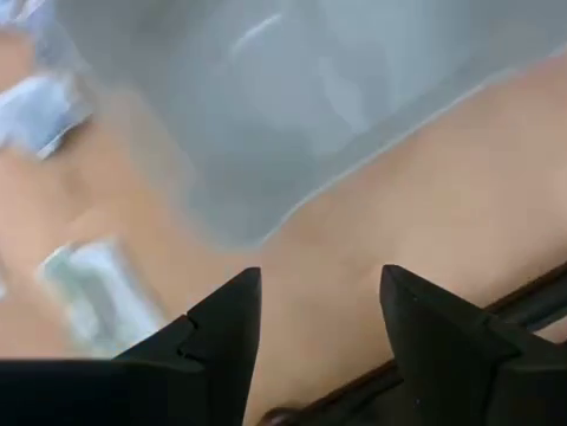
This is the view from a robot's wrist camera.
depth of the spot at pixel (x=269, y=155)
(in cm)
23.8
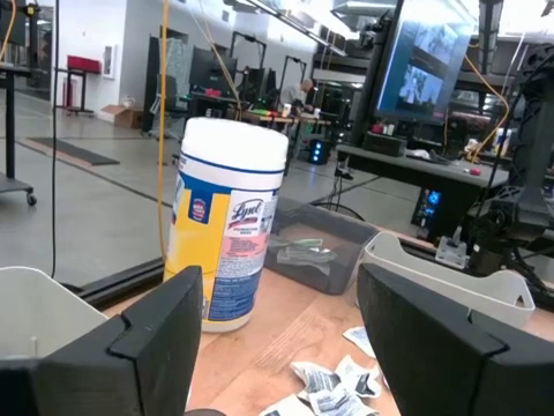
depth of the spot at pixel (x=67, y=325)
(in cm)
27.5
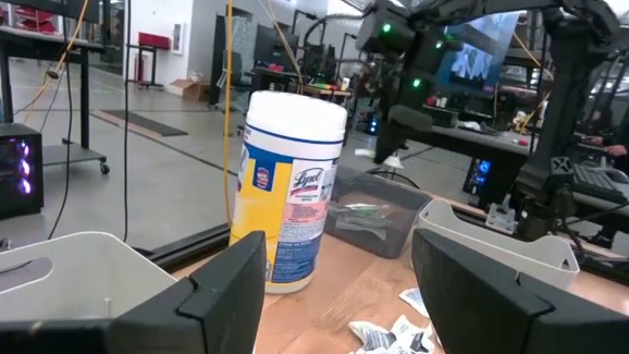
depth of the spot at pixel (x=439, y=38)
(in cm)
50.3
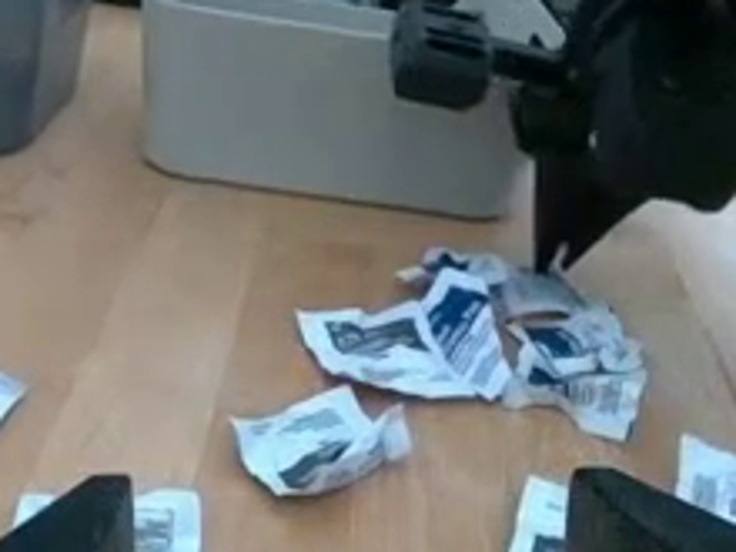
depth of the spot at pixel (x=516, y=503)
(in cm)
33.7
